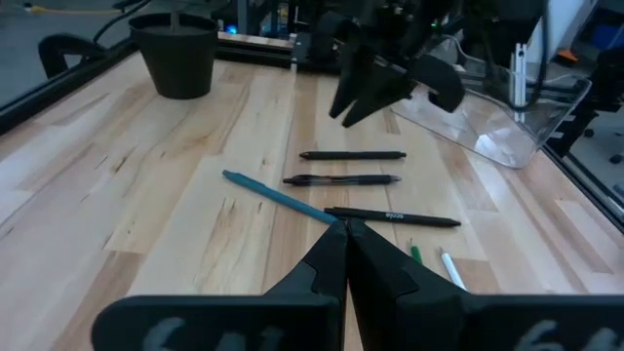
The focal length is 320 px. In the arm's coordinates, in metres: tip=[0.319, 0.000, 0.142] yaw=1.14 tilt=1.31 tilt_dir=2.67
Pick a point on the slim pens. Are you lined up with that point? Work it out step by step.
Slim pens: at (341, 180)
Spot straight below the gripper: below the picture
Error right in the picture ≈ 0.038 m
Error up in the picture ≈ 0.222 m
Picture right, in the arm's axes = (cos(yaw), sin(yaw)) = (cos(1.14), sin(1.14)) = (0.418, 0.909)
Picture up, in the arm's axes = (-sin(yaw), cos(yaw)) = (-0.909, 0.418)
Move = error right × picture right + error up × picture up = 0.038 × (0.418, 0.909) + 0.222 × (-0.909, 0.418) = (-0.186, 0.127) m
Goal = tip + move = (0.319, 0.000) + (-0.186, 0.127) = (0.133, 0.127) m
Length of the move = √((-0.186)² + 0.127²) = 0.225 m
Lined up (within 0.02 m)? 0.225 ≥ 0.02, so no
